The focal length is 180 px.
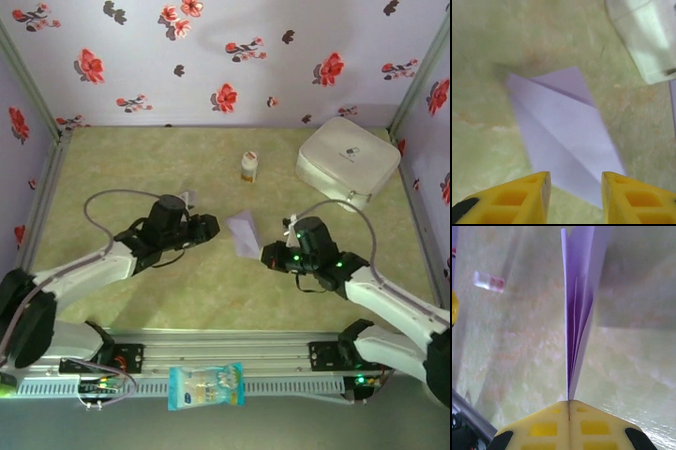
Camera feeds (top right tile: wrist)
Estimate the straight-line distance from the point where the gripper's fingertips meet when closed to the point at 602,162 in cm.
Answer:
10.5

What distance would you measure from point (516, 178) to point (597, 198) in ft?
0.30

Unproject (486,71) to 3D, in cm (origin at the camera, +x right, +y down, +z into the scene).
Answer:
(-8.4, -4.4, 20.4)

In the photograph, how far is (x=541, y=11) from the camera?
0.867 ft

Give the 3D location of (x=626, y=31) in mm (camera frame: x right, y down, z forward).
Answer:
(136, -176, 391)

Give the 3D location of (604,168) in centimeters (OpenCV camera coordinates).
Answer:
(4.3, 5.9, 19.1)

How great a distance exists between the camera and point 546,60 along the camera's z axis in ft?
0.86

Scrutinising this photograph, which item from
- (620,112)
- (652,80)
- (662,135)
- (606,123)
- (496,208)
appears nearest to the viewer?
(496,208)

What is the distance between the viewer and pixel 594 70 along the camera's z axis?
1.090ft

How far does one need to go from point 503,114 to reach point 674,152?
0.56 metres

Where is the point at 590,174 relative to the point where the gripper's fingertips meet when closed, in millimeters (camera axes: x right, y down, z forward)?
(22, 37, 97)

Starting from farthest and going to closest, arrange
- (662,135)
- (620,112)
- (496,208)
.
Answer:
(662,135) > (620,112) > (496,208)

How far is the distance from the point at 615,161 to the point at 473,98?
161 millimetres

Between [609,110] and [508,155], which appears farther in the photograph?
[609,110]

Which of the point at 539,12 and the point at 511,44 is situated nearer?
the point at 511,44

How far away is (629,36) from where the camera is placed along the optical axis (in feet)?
1.30

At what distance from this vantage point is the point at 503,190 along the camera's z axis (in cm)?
7.3

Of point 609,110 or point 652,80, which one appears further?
point 652,80

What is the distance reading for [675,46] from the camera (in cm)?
38.3

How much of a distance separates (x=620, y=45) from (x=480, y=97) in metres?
0.33

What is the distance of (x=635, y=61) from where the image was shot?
437 millimetres

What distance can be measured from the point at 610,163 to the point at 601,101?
160 millimetres

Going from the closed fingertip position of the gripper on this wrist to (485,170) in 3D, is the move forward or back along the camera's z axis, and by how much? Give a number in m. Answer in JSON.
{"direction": "forward", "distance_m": 0.096}

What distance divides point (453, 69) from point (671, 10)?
43.7 centimetres

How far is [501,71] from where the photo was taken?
215mm

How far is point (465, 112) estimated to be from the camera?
18.5 centimetres

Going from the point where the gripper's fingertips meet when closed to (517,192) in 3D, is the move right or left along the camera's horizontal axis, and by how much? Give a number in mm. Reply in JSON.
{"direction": "left", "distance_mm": 24}
